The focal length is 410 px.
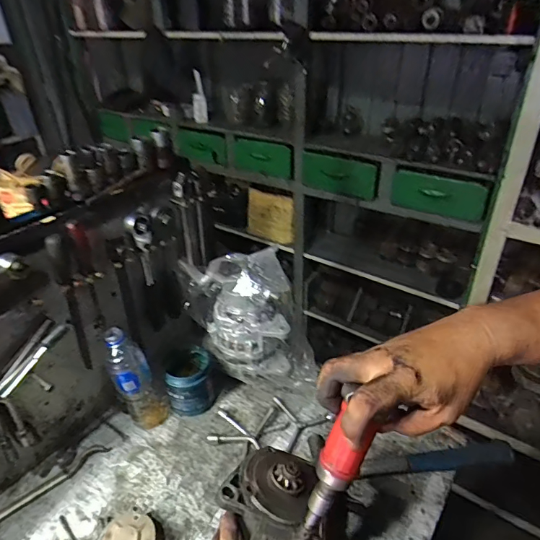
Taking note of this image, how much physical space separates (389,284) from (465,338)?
1164 mm

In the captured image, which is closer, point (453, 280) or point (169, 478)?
point (169, 478)

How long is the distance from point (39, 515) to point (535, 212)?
1091 millimetres

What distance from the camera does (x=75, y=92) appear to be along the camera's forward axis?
2.022 m

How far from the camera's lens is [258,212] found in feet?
5.590

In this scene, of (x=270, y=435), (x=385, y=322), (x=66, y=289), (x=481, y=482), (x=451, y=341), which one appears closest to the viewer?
(x=451, y=341)

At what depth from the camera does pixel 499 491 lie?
1.180 meters

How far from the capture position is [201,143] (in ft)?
5.515

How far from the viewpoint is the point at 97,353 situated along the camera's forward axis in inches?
28.46

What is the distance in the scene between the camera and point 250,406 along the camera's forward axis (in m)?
0.802

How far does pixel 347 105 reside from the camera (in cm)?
149.8

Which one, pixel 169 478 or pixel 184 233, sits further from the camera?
pixel 184 233

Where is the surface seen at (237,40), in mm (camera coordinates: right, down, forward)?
(-113, -793, 1425)

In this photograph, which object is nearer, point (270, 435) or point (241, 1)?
point (270, 435)

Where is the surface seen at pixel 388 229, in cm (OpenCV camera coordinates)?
(46.9, -16.2, 164.0)

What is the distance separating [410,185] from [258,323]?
0.734 meters

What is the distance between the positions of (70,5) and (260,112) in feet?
3.082

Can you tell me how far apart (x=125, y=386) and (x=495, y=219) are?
33.27 inches

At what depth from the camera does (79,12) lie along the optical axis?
1.719 m

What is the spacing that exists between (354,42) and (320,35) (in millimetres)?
107

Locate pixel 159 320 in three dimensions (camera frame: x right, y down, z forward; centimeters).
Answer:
(-21.6, 10.0, 81.2)

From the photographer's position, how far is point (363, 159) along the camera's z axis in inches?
51.16

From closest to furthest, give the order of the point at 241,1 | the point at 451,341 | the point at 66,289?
the point at 451,341 < the point at 66,289 < the point at 241,1
